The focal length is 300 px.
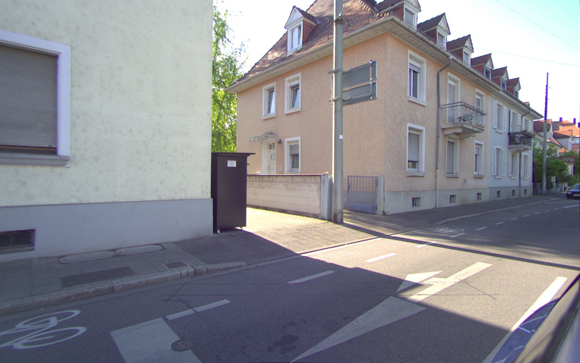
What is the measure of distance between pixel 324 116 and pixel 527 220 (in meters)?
9.18

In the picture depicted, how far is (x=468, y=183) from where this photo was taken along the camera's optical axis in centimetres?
1773

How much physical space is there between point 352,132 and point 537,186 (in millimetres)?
29645

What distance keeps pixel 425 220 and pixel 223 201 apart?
24.6ft

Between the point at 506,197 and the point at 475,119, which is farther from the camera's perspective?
the point at 506,197

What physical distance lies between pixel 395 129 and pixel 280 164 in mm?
6988

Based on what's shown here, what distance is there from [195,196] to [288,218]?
11.9 ft

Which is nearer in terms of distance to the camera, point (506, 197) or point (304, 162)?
point (304, 162)

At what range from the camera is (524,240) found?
760cm

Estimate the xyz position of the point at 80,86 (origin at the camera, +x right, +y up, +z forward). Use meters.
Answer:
(-3.81, 1.62, 5.54)

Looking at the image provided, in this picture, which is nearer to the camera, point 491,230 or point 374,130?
point 491,230

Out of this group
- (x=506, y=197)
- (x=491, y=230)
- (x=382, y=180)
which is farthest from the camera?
(x=506, y=197)

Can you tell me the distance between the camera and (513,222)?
422 inches

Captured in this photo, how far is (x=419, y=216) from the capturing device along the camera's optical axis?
11.6 metres

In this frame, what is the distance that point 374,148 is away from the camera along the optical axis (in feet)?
41.2

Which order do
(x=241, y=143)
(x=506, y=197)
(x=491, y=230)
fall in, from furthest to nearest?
(x=506, y=197) > (x=241, y=143) > (x=491, y=230)

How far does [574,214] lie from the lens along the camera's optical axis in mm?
13447

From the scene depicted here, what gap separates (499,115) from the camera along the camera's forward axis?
22097 mm

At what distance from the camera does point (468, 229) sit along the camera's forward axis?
9.30 metres

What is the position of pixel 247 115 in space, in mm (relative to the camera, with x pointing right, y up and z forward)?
(-2546, 3997, 19926)

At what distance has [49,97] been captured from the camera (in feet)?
17.6

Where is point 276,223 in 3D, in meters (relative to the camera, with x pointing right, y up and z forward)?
(-0.29, -1.30, 8.97)

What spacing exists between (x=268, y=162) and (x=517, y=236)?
513 inches
